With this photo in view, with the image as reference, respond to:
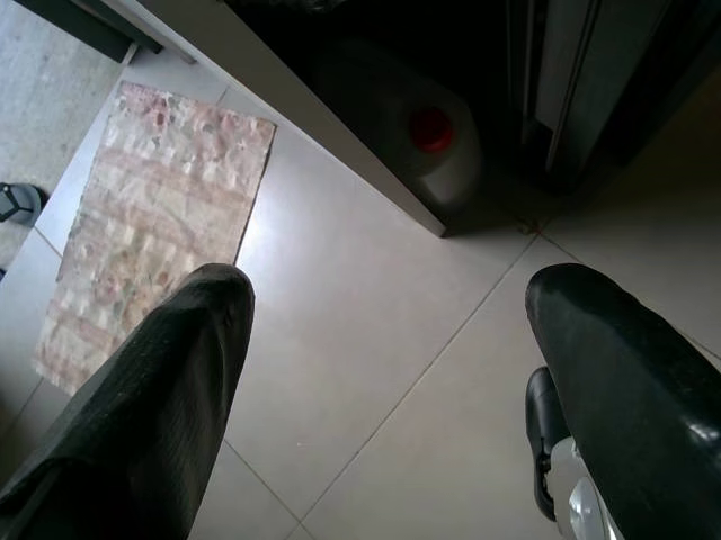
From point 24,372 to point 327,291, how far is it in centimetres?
72.0

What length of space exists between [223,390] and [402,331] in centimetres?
61.8

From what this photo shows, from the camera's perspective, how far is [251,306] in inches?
4.02

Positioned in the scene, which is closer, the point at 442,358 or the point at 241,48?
the point at 241,48

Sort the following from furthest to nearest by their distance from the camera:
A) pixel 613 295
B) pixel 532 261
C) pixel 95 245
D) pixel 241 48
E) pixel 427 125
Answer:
pixel 95 245
pixel 532 261
pixel 427 125
pixel 241 48
pixel 613 295

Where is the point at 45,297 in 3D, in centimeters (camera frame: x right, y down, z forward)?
(-66.8, 6.7, 94.9)

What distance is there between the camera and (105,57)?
0.971 m

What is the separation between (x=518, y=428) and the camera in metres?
0.626

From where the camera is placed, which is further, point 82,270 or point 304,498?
point 82,270

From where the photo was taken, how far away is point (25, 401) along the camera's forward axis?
95.1cm

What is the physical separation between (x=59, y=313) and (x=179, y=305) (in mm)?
1052

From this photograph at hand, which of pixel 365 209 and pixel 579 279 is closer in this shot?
pixel 579 279

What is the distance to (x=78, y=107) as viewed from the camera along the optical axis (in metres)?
0.997

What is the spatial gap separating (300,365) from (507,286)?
1.148ft

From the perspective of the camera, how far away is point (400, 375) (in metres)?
0.688

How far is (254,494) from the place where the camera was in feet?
2.508

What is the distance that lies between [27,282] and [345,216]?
740 mm

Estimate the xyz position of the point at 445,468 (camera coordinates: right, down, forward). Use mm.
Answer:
(119, 296, 660)

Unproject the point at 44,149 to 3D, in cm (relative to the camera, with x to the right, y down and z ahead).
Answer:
(-72.6, -26.6, 102.9)

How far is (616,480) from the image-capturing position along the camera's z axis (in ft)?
0.239

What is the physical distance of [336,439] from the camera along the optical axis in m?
0.720

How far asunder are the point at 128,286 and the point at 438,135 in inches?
27.72

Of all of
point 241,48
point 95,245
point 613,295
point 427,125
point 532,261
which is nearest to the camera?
point 613,295
